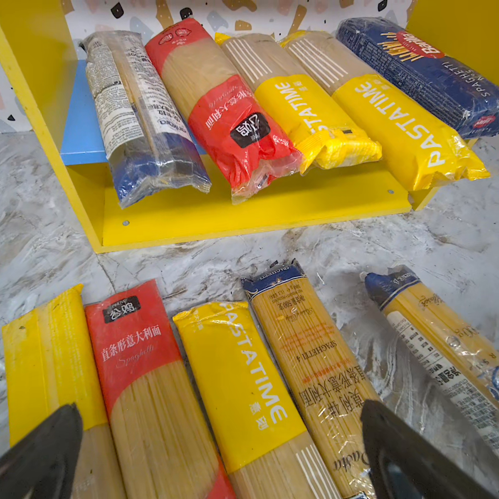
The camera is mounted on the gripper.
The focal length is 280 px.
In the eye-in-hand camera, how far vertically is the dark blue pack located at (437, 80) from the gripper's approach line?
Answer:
up by 118mm
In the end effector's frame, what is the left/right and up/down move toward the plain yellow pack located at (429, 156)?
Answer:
right by 184mm, up by 56mm
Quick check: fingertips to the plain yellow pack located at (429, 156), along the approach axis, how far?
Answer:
roughly 195mm
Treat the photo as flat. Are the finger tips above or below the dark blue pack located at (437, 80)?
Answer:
below
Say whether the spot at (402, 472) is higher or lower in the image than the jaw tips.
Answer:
lower
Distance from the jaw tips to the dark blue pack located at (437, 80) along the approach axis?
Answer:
roughly 299mm
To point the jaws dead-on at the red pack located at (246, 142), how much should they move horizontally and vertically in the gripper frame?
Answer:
right by 23mm, up by 66mm
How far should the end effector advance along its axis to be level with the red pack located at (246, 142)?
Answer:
roughly 195mm
